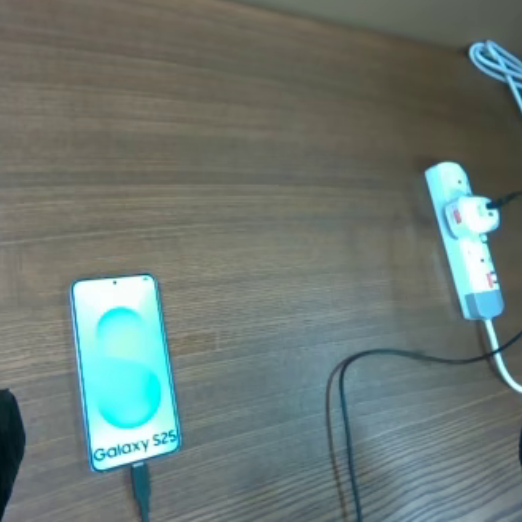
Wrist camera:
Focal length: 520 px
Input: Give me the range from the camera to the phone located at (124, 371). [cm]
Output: I'd estimate 40 cm.
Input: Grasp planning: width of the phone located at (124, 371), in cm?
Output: It's about 7 cm across.
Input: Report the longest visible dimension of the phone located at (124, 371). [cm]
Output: 14 cm end to end.
